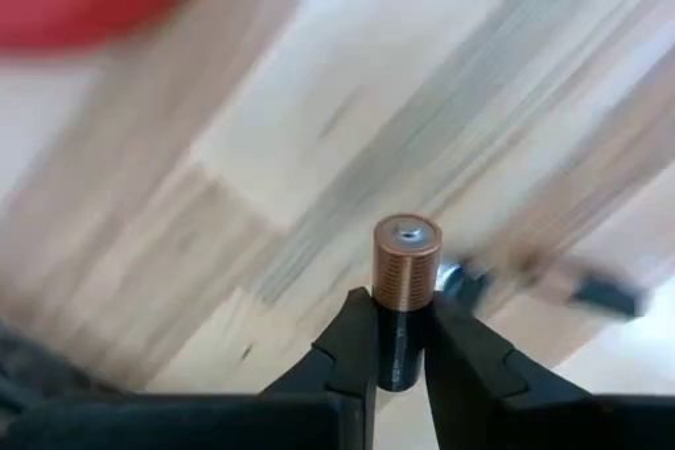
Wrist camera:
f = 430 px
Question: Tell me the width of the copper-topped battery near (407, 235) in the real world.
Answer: 13 mm

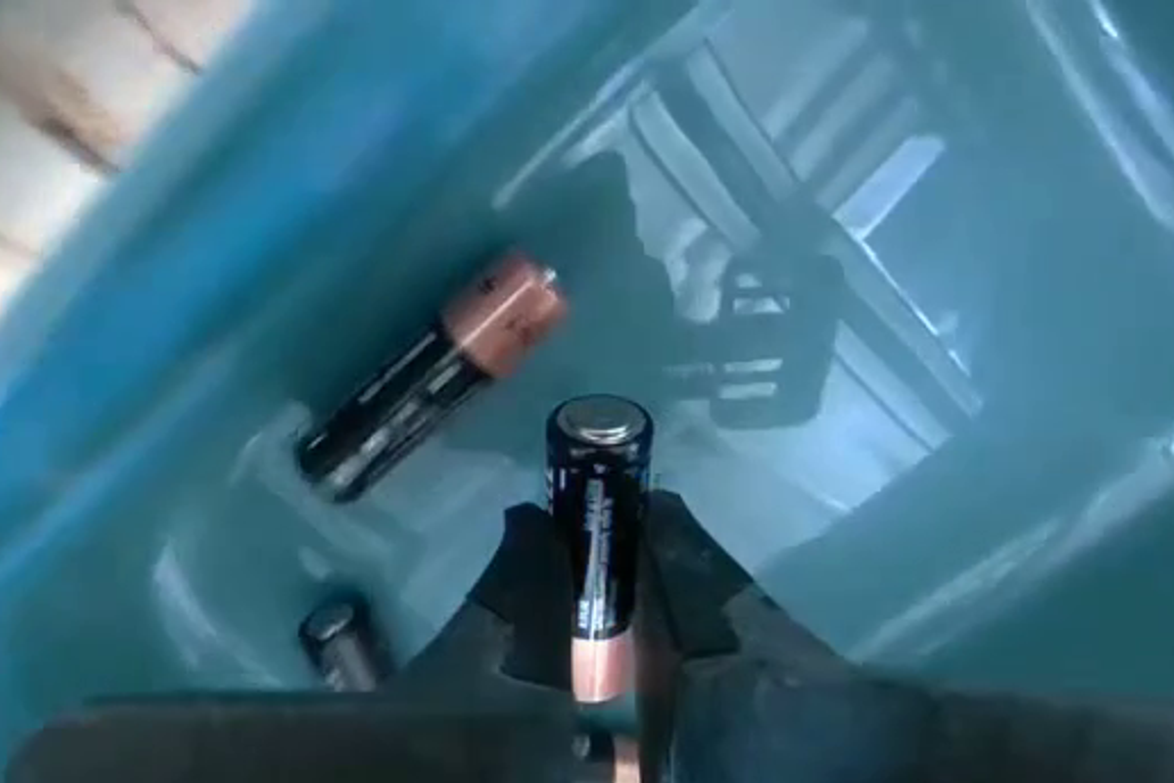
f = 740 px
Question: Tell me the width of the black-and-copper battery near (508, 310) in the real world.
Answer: 12 mm

